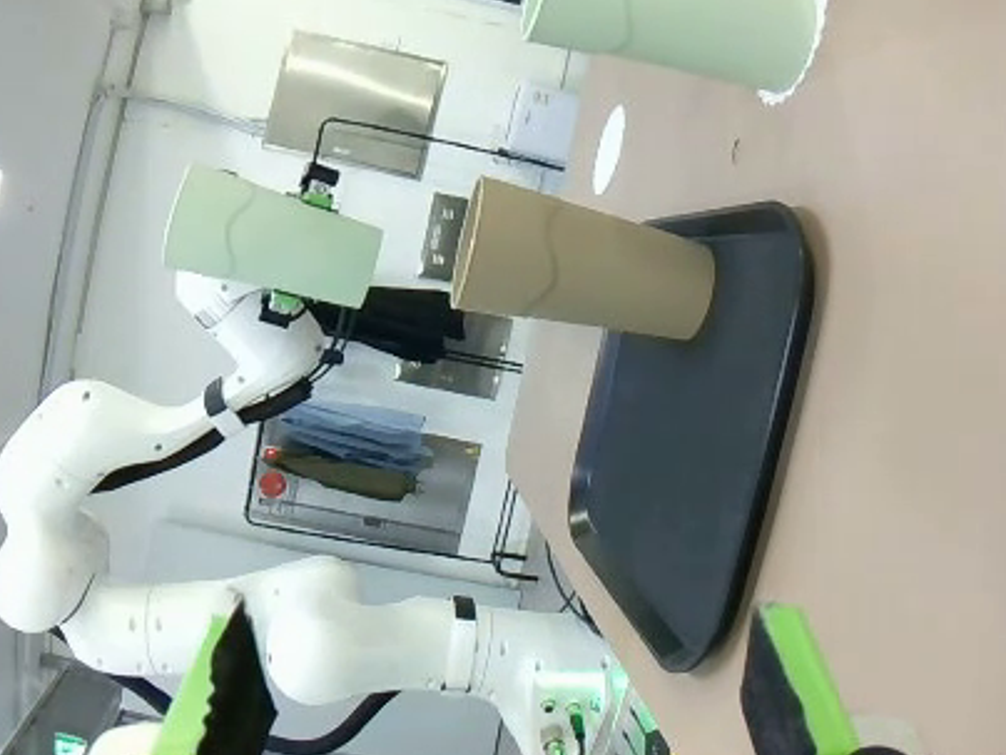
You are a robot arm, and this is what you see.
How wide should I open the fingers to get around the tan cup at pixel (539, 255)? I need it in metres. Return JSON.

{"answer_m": 0.069}

